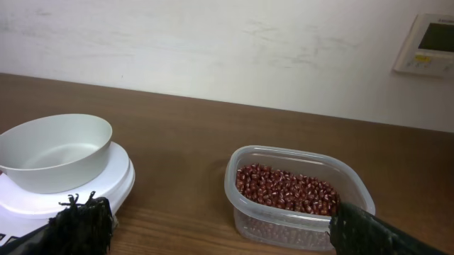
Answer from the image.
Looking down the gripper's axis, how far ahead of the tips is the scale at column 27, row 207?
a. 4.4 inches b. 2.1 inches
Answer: a
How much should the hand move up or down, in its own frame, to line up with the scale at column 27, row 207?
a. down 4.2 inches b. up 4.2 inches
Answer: a
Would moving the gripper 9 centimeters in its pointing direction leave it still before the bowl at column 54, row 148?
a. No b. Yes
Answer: b
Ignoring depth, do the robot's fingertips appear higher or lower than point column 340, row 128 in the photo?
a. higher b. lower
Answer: b
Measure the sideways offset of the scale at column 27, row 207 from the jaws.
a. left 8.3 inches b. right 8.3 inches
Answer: a
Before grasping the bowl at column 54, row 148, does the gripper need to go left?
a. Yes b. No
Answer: a
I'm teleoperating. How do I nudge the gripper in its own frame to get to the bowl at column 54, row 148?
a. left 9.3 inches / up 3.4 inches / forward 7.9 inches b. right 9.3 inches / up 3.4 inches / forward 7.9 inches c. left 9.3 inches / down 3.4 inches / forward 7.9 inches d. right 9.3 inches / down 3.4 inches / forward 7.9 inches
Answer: c
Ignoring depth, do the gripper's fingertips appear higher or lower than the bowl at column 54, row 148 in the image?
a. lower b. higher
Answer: a
